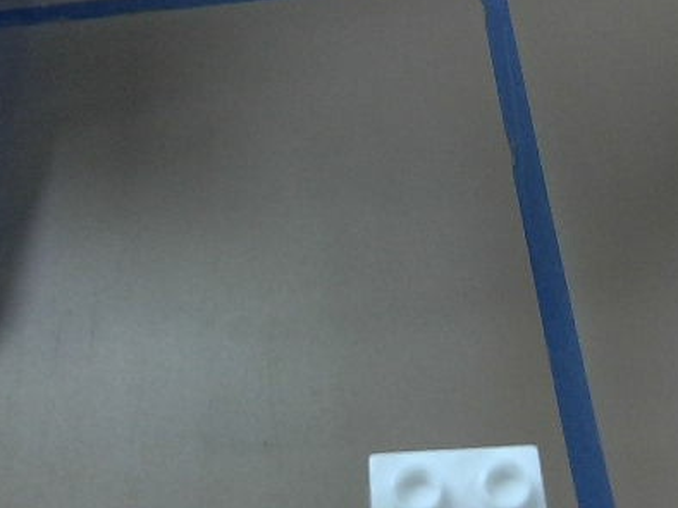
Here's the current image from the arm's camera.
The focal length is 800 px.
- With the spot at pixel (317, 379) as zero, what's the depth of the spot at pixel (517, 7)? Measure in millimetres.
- 61 millimetres
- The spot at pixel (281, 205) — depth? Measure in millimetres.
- 275 millimetres
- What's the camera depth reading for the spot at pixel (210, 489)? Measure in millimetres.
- 232 millimetres
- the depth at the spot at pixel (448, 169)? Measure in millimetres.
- 274 millimetres
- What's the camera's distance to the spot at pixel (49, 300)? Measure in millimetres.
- 268 millimetres
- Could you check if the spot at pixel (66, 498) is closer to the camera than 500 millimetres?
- yes
